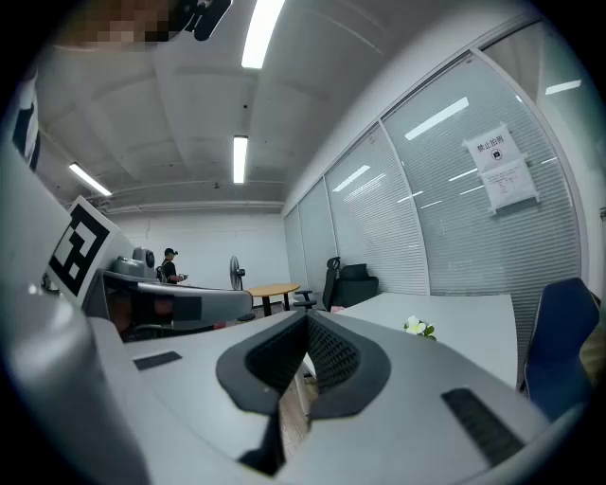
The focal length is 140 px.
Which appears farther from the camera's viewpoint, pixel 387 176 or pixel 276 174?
pixel 276 174

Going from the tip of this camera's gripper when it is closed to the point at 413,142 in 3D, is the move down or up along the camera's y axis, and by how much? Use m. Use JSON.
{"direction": "up", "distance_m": 0.848}

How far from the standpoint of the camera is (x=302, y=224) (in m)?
2.794

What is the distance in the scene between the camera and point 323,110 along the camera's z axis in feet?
6.047

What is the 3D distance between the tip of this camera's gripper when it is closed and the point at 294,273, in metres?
3.266

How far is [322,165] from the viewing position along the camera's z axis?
203.5 cm

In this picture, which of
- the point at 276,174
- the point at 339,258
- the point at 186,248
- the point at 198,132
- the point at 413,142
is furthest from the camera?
the point at 276,174

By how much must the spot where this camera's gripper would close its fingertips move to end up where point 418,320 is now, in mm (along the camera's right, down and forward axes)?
(382, 218, 265)

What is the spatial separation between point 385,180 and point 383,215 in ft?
1.075

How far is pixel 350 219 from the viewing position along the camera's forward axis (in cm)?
162.4

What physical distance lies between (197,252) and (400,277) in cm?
387.0

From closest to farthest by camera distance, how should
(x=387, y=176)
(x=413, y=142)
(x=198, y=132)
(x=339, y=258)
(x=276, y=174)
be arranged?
(x=413, y=142)
(x=387, y=176)
(x=339, y=258)
(x=198, y=132)
(x=276, y=174)

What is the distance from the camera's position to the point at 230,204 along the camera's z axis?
3126 mm

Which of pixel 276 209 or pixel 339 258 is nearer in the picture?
pixel 339 258

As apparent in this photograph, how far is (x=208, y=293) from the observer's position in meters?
0.110

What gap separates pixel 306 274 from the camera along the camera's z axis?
2744 mm

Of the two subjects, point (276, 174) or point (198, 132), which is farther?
point (276, 174)

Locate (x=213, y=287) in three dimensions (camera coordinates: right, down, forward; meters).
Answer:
(-2.151, 1.096, 2.883)

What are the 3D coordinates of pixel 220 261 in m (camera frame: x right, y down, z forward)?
(-2.058, 0.520, 3.089)

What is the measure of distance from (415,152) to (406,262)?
90.7 centimetres

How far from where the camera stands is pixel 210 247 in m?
3.077

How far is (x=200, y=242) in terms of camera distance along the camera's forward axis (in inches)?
118.31

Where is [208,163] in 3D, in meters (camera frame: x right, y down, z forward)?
(-2.293, -1.799, 2.739)

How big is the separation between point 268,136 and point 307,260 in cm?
252.8

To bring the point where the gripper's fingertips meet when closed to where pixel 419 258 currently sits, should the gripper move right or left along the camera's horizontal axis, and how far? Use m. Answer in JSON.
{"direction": "right", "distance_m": 0.877}

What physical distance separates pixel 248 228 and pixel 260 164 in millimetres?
1639

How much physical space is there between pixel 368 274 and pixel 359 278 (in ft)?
0.368
